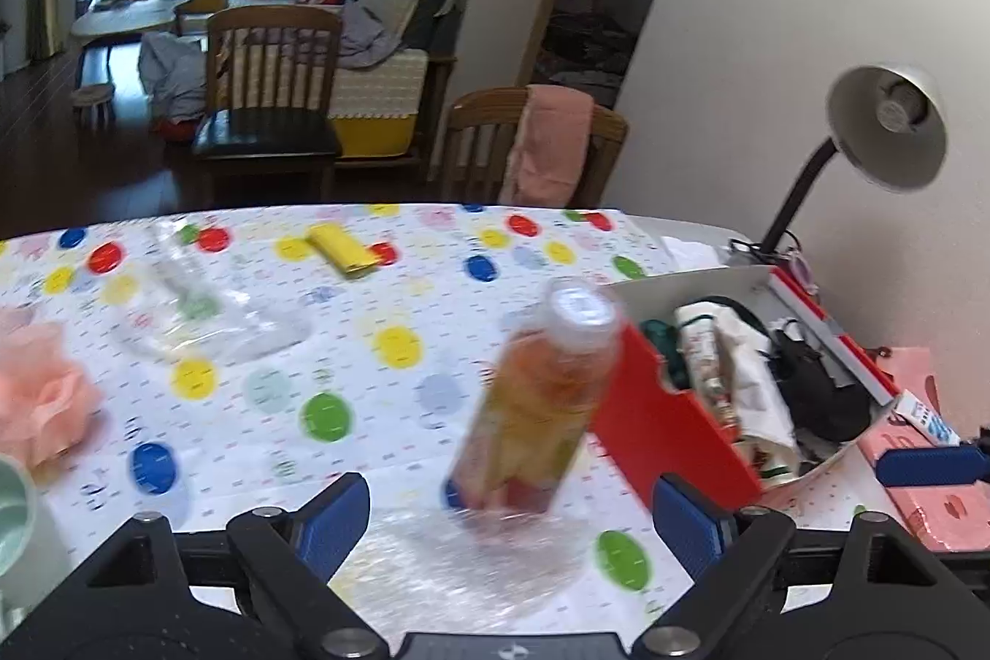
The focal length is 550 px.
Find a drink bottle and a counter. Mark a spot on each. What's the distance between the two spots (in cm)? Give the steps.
Drink bottle: at (539, 405), depth ≈ 27.9 cm
Counter: at (401, 390), depth ≈ 43.4 cm
Gap in the image plane ≈ 10.3 cm
Depth gap = 43.4 - 27.9 = 15.5 cm
Distance = √(gap in the image plane² + depth gap²) = √(10.3² + 15.5²) = 18.6 cm
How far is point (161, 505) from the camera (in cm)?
30.2
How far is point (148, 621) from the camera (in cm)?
5.2
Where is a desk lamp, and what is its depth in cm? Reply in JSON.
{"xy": [883, 128], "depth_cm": 43.7}
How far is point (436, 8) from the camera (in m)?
1.699
